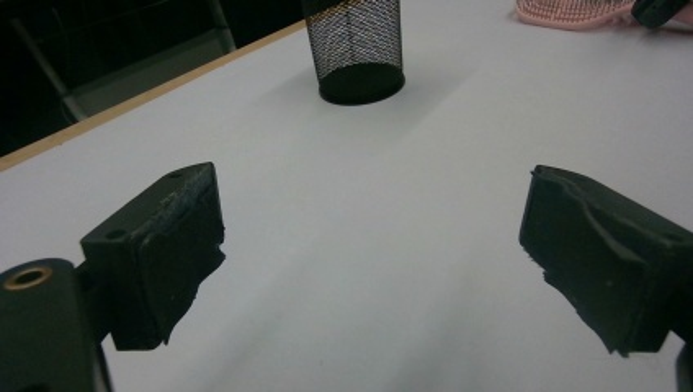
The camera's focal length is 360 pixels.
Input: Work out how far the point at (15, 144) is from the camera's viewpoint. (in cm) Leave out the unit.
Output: 131.0
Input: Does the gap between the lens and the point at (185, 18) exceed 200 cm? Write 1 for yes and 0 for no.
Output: 0
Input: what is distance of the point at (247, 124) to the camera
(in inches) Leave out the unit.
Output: 12.7
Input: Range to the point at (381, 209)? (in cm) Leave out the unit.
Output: 21.3
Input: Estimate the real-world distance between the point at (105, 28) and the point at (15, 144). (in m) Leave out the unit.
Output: 0.565
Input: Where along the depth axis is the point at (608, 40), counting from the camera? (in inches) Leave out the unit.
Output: 13.6
